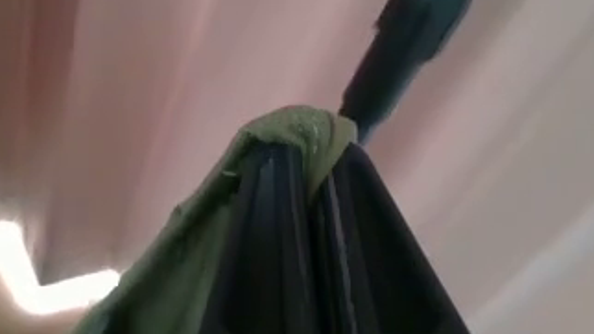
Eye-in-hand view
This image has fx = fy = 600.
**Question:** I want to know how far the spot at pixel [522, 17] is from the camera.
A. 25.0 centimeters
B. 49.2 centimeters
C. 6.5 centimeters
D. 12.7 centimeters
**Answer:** B.

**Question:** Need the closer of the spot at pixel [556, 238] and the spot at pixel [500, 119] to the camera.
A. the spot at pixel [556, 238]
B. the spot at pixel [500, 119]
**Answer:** B.

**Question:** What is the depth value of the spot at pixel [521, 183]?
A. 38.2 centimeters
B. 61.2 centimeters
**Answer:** B.

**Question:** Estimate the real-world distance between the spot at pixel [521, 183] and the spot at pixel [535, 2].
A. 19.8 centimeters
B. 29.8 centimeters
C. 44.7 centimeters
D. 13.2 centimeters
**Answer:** A.

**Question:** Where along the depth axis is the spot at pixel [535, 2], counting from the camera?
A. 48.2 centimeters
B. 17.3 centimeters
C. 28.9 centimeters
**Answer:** A.

